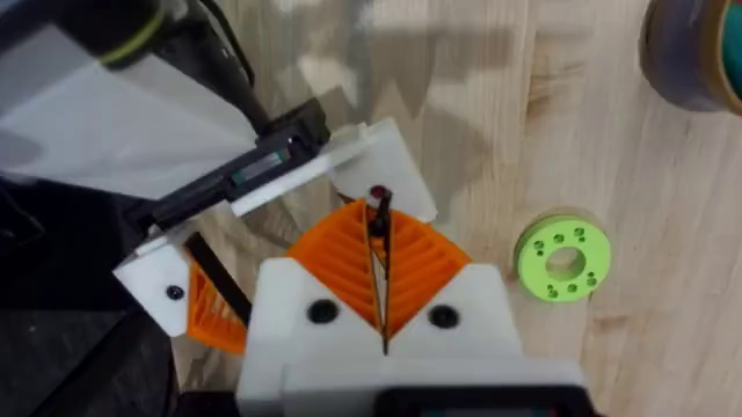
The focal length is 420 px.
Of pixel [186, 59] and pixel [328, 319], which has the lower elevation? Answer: pixel [186, 59]
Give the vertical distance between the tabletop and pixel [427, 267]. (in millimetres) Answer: 265
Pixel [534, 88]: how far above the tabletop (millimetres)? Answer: 0
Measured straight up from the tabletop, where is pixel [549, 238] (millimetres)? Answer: 20
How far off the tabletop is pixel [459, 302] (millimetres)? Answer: 284
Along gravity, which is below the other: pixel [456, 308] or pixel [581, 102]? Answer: pixel [581, 102]
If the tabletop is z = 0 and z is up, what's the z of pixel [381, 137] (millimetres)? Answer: 183
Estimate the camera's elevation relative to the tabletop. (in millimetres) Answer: 383
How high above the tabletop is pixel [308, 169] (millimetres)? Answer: 195
